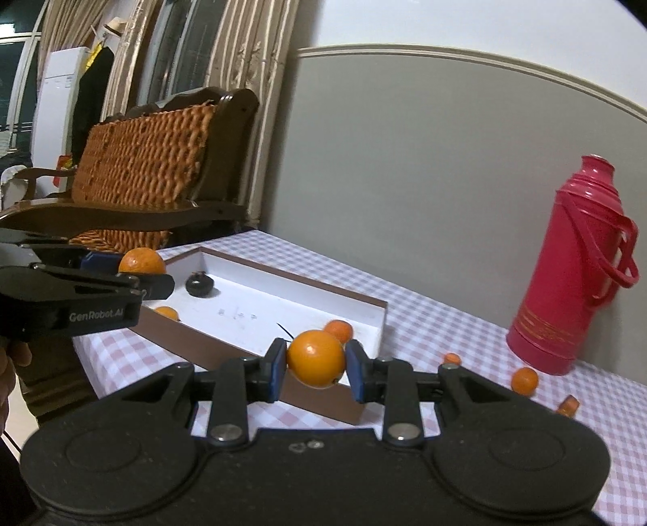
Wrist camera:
- Determine whether the spot at pixel 419,176 or the spot at pixel 316,424 is closer to the camera.
[A] the spot at pixel 419,176 [B] the spot at pixel 316,424
- B
- Determine whether the spot at pixel 495,398 or the spot at pixel 86,97 is closer to the camera.
[A] the spot at pixel 495,398 [B] the spot at pixel 86,97
- A
- Determine whether the spot at pixel 292,228 or the spot at pixel 436,421 is closer to the camera.
[A] the spot at pixel 292,228 [B] the spot at pixel 436,421
- B
- The spot at pixel 165,68 is how far from the camera?
[A] 263 cm [B] 154 cm
- B
